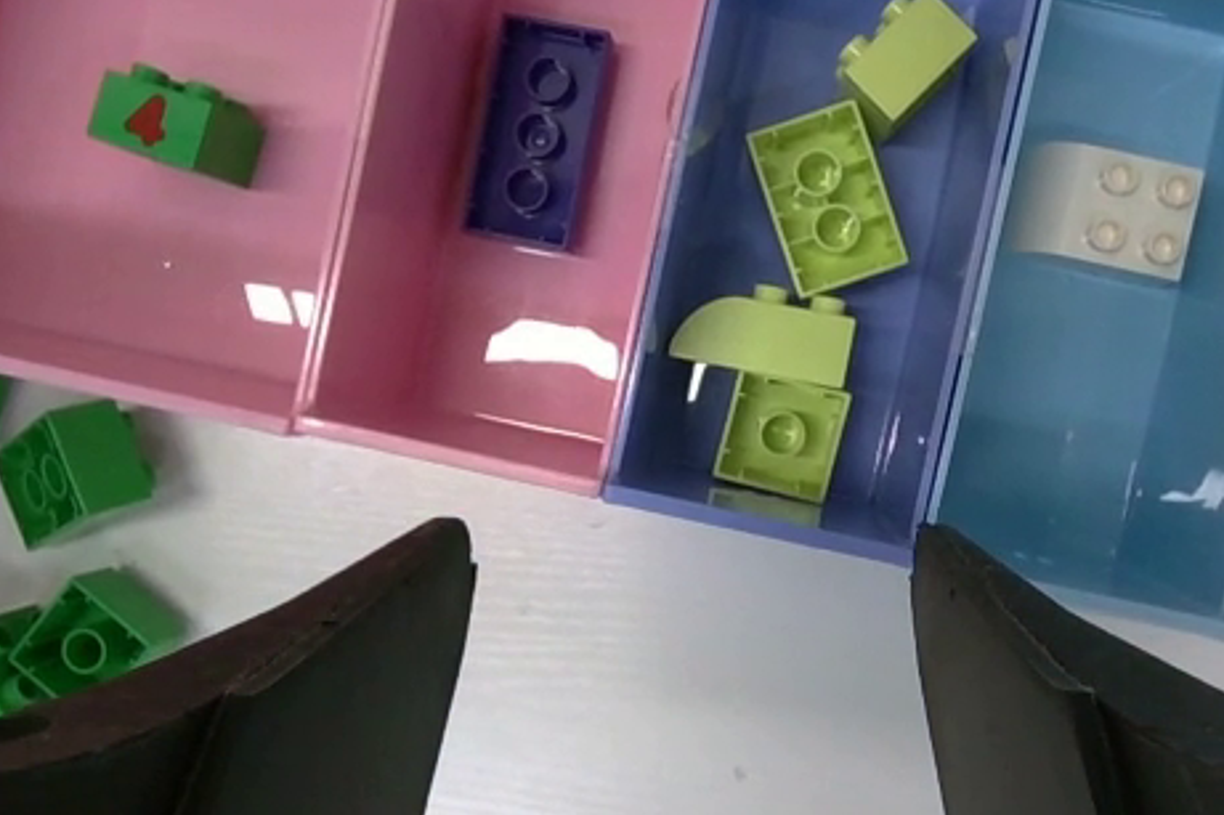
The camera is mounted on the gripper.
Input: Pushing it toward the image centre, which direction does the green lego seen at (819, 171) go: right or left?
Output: left
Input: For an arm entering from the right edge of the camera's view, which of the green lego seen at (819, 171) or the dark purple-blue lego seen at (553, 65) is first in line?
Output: the green lego
